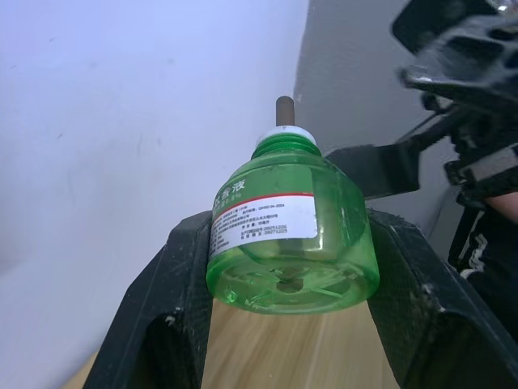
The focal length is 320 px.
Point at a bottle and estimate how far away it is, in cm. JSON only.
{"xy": [292, 250], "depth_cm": 6.4}
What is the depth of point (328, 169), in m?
0.079
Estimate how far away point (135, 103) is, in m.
0.263
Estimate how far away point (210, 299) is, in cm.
7.9
